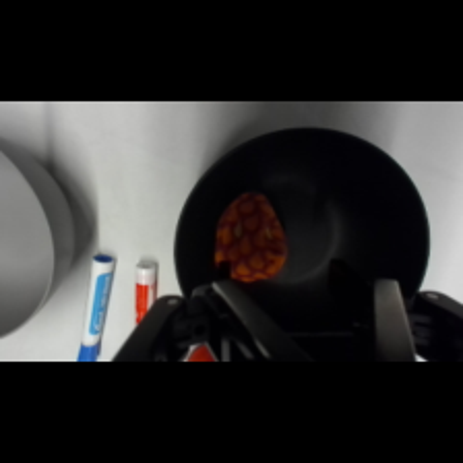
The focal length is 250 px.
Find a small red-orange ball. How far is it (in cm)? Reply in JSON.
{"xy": [251, 238], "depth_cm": 20.3}
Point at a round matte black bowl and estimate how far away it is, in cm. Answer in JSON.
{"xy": [397, 197], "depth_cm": 17.4}
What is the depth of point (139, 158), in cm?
22.2
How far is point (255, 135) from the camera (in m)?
0.215
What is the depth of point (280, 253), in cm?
20.3
